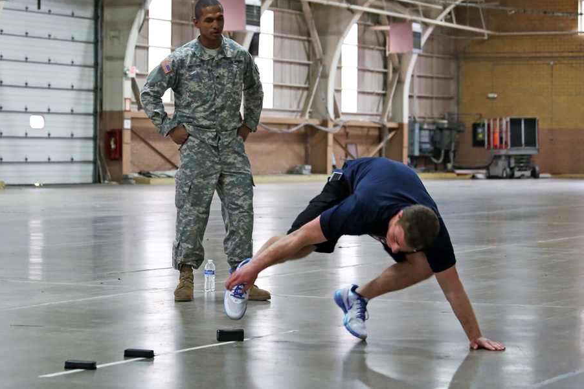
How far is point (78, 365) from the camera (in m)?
4.195
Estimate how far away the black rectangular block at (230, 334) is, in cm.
489.8
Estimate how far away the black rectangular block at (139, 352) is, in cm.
444.9
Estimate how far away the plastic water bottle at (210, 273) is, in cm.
679.7
